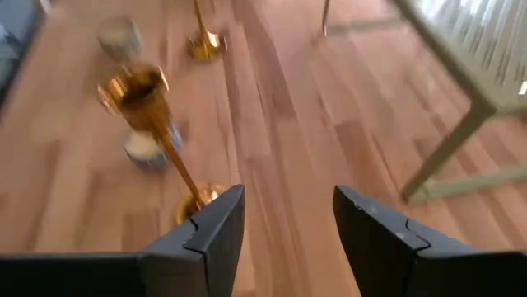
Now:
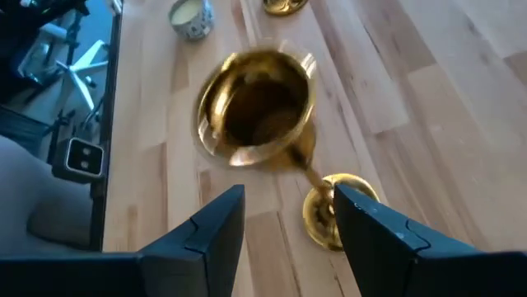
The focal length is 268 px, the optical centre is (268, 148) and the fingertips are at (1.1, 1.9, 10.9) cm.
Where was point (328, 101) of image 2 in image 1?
[218, 131]
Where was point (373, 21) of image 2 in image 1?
[263, 81]
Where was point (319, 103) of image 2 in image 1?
[211, 129]
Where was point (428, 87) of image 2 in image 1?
[288, 134]
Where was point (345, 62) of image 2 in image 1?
[237, 104]
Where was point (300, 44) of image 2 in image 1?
[208, 85]
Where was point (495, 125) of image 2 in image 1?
[322, 167]
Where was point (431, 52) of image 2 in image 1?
[294, 111]
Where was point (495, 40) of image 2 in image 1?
[332, 113]
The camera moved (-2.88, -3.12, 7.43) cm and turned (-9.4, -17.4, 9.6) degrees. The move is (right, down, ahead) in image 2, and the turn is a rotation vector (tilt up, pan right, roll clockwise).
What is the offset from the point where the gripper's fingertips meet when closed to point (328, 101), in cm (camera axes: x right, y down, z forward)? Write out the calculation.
Same point in image 1: (218, 131)
Lens distortion: small
Without the rotation = (218, 131) rotated by (9.4, 17.4, -9.6) degrees = (294, 88)
Disparity in x = 294 - 328 = -34 px
Pixels from centre = 294 - 268 = 26 px
Depth = (focal length * move right - pixels from centre * move ahead) / disparity = (268 * (-2.88) - 26 * 7.43) / (-34) = (-771.84 - 193.18) / (-34) = -965.02 / (-34) = 28.4 cm
Right of the camera = (x - centre x) * depth / focal length = (328 - 268) * 28.4 / 268 = 6.4 cm
Down from the camera = (y - centre y) * depth / focal length = (101 - 148) * 28.4 / 268 = -5.0 cm
From the fingertips = (right, down, depth) - fingertips = (6.4, -5.0, 28.4) - (1.1, 1.9, 10.9) = (5.3, -6.9, 17.5) cm
Would closing now pinch that exact spot? no
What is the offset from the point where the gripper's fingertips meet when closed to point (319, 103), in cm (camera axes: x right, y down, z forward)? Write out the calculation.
Same point in image 1: (211, 129)
Lens distortion: small
Without the rotation = (211, 129) rotated by (9.4, 17.4, -9.6) degrees = (287, 88)
Disparity in x = 287 - 319 = -32 px
Pixels from centre = 287 - 268 = 19 px
Depth = (focal length * move right - pixels from centre * move ahead) / disparity = (268 * (-2.88) - 19 * 7.43) / (-32) = (-771.84 - 141.17) / (-32) = -913.01 / (-32) = 28.5 cm
Right of the camera = (x - centre x) * depth / focal length = (319 - 268) * 28.5 / 268 = 5.4 cm
Down from the camera = (y - centre y) * depth / focal length = (103 - 148) * 28.5 / 268 = -4.8 cm
From the fingertips = (right, down, depth) - fingertips = (5.4, -4.8, 28.5) - (1.1, 1.9, 10.9) = (4.3, -6.7, 17.6) cm
Would closing now pinch that exact spot? no
